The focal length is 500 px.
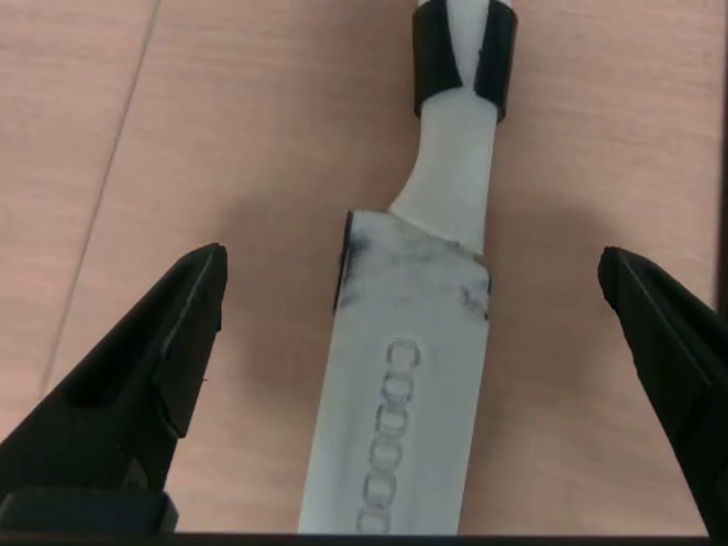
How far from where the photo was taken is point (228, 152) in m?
0.18

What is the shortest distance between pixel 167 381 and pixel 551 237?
0.425 feet

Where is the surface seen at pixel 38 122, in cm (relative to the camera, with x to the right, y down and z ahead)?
(-12.1, -5.6, 18.7)

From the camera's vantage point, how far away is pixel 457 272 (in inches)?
5.59

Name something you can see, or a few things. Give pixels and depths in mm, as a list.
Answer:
- knife [405, 378]: 136 mm

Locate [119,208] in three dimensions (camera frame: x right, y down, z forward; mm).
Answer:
(-87, -23, 177)

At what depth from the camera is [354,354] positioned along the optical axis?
138 millimetres

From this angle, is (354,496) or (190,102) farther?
(190,102)

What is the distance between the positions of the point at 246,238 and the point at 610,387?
13.0 centimetres

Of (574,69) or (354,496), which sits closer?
(354,496)

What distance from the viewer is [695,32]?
7.14 inches

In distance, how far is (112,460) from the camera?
0.236ft

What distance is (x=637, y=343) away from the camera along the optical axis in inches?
4.24

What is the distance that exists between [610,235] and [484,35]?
7.9 cm

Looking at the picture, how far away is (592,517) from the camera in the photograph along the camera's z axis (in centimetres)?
14.8

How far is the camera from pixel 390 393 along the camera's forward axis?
136 mm

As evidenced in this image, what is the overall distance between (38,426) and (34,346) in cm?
11.5

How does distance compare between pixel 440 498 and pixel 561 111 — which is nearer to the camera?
pixel 440 498
